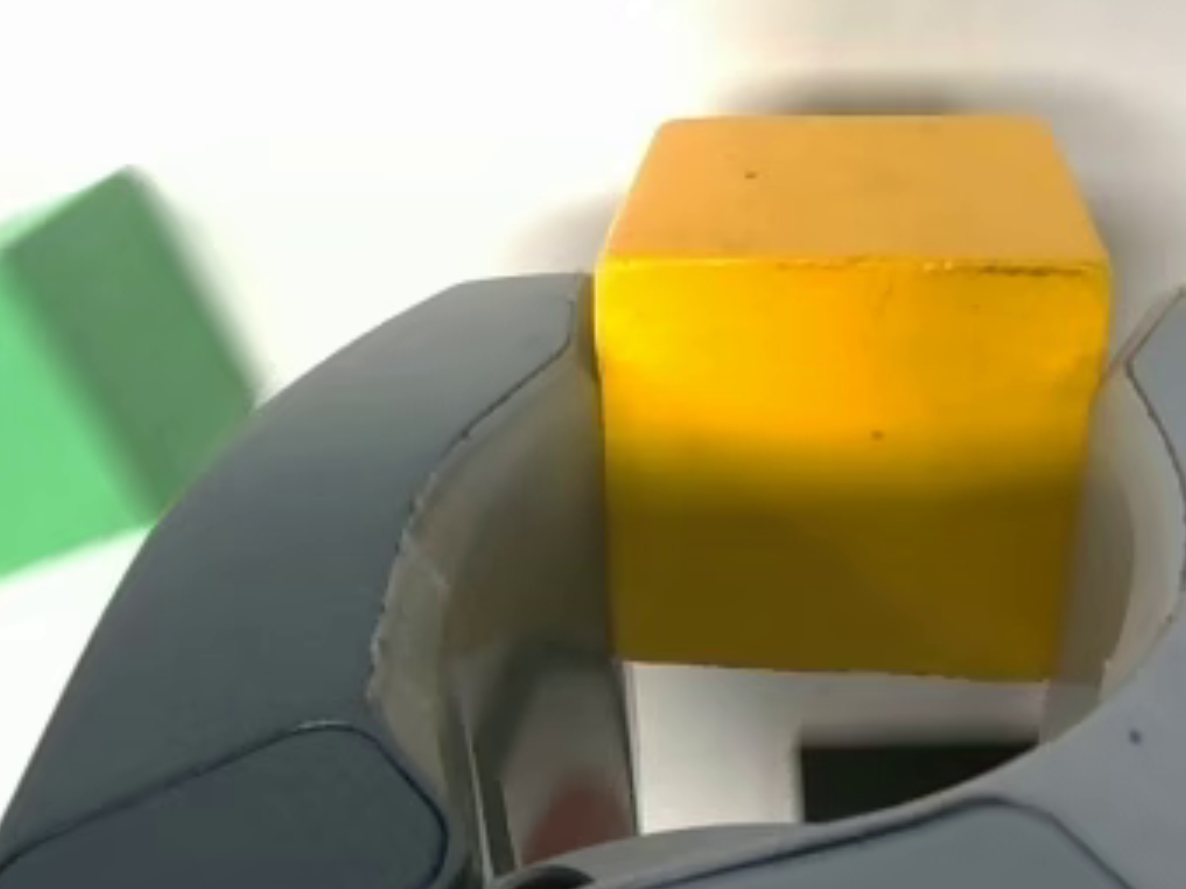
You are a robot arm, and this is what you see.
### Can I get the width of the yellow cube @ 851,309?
roughly 4 centimeters

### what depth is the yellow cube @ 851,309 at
roughly 10 centimeters

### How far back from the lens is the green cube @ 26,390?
roughly 17 centimeters

